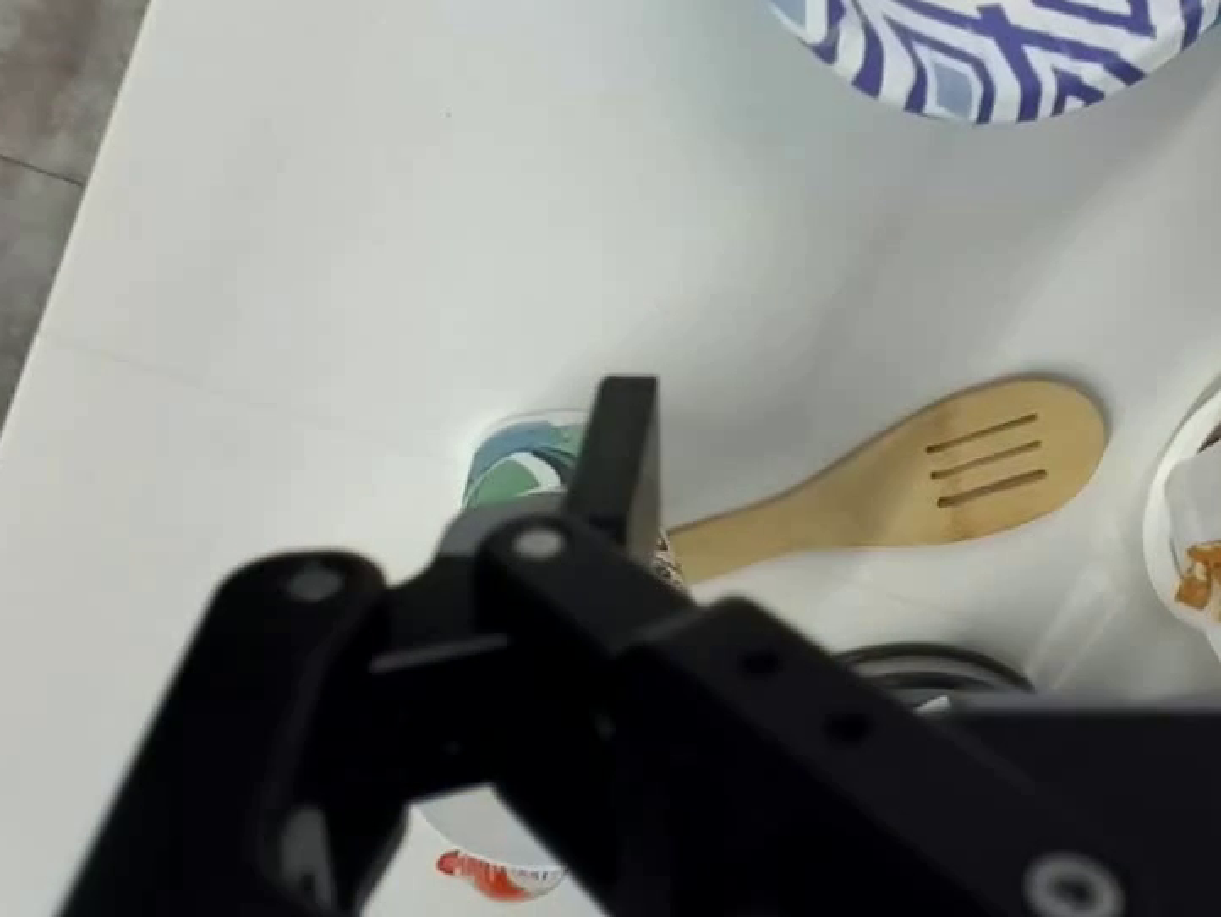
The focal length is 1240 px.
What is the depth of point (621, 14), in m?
0.342
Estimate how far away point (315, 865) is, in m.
0.080
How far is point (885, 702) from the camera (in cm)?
8.8
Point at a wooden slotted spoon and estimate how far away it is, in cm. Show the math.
Location: (995, 471)
Edge pixels: (678, 567), (1105, 419)
Size in pixels = sqrt((1105 - 678)^2 + (567 - 419)^2) = 452 px
Actual size ≈ 15.8 cm
Depth = focal length * actual size / size in pixels = 1240 * 15.8 / 452 = 43.3 cm
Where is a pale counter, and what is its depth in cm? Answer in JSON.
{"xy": [344, 208], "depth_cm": 35.2}
